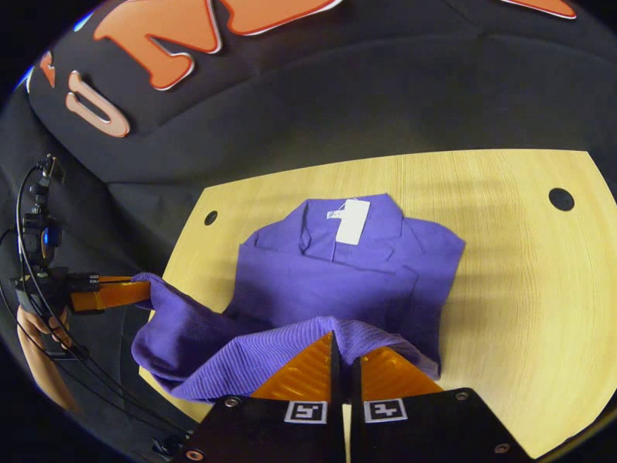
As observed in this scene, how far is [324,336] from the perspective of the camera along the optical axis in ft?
0.431

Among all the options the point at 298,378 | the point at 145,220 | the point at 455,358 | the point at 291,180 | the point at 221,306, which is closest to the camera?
the point at 298,378

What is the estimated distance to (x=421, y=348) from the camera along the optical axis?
271 millimetres

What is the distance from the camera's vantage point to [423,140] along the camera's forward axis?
412mm

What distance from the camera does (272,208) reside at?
583 mm

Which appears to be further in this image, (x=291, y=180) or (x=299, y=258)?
(x=291, y=180)

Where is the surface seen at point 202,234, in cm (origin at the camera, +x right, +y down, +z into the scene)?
(-30.3, 0.8, 66.6)

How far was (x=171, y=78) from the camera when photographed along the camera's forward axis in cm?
29.1

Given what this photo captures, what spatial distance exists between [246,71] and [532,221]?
0.523 meters

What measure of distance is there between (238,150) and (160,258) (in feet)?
2.948

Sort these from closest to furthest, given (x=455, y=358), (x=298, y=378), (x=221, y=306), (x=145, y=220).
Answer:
(x=298, y=378), (x=455, y=358), (x=221, y=306), (x=145, y=220)

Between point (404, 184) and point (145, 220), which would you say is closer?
point (404, 184)

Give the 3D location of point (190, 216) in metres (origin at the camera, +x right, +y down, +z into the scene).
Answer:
(-0.395, -0.056, 0.766)

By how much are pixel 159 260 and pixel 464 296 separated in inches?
50.94

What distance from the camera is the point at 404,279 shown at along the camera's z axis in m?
0.340

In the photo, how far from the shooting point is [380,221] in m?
0.419

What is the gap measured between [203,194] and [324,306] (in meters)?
0.651

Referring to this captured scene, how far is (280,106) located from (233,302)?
1.363ft

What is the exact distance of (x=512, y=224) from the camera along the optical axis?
0.300m

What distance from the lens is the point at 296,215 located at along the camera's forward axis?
0.508 meters

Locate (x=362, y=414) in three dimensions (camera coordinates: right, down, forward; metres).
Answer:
(0.015, 0.068, 0.059)

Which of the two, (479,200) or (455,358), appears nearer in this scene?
(455,358)

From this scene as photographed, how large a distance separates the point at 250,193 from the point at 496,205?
1.933ft
